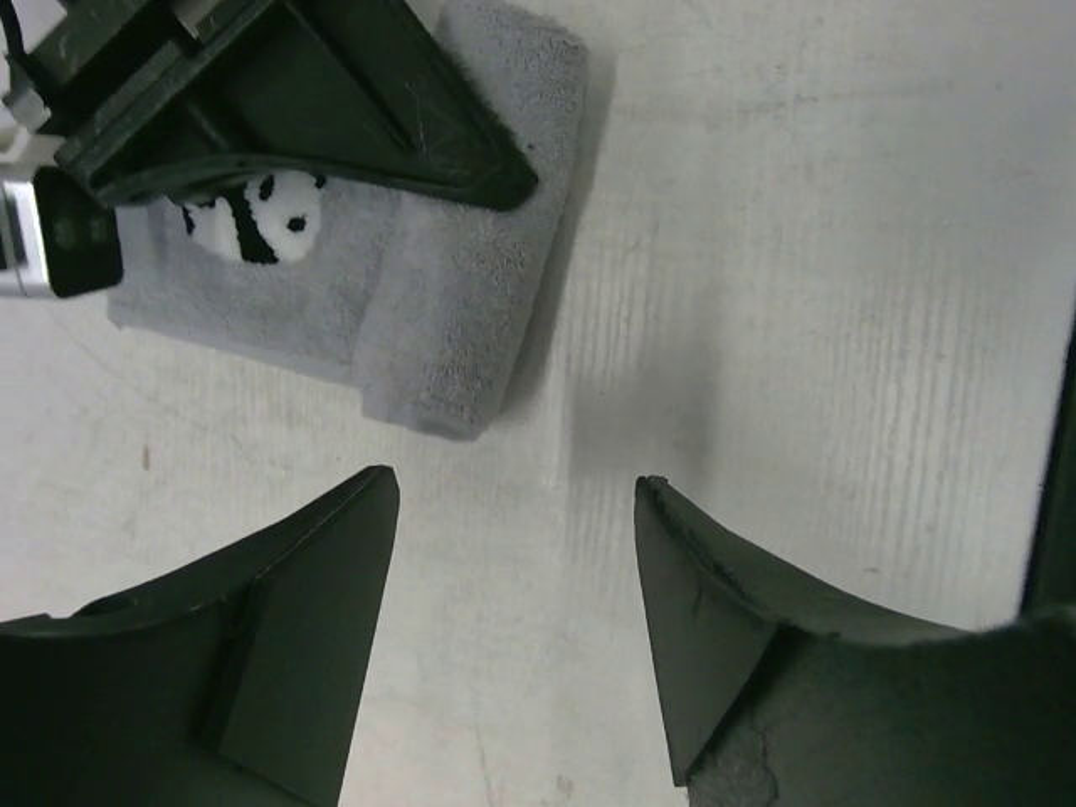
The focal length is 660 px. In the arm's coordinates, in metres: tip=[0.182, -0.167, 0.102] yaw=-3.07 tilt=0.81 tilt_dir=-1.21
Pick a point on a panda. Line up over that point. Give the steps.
Panda: at (263, 222)
Where the gripper would land: (597, 431)
Gap right in the image ≈ -0.137 m
Gap up in the image ≈ 0.078 m
Image right, in the arm's axes = (cos(yaw), sin(yaw)) = (cos(-3.07), sin(-3.07)) = (-0.997, -0.072)
Image up, in the arm's axes = (-sin(yaw), cos(yaw)) = (0.072, -0.997)
Move = gap right × image right + gap up × image up = -0.137 × (-0.997, -0.072) + 0.078 × (0.072, -0.997) = (0.142, -0.068) m
Target = tip + move = (0.182, -0.167) + (0.142, -0.068) = (0.324, -0.235) m
Length of the move = √(0.142² + (-0.068)²) = 0.157 m
Lined up before the move (within 0.02 m)? 0.157 ≥ 0.02, so no
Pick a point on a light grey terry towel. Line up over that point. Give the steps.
Light grey terry towel: at (394, 295)
Where the gripper would land: (597, 431)
Gap right in the image ≈ -0.063 m
Gap up in the image ≈ 0.047 m
Image right, in the arm's axes = (cos(yaw), sin(yaw)) = (cos(-3.07), sin(-3.07)) = (-0.997, -0.072)
Image up, in the arm's axes = (-sin(yaw), cos(yaw)) = (0.072, -0.997)
Move = gap right × image right + gap up × image up = -0.063 × (-0.997, -0.072) + 0.047 × (0.072, -0.997) = (0.066, -0.042) m
Target = tip + move = (0.182, -0.167) + (0.066, -0.042) = (0.248, -0.209) m
Length of the move = √(0.066² + (-0.042)²) = 0.078 m
Lined up before the move (within 0.02 m)? 0.078 ≥ 0.02, so no
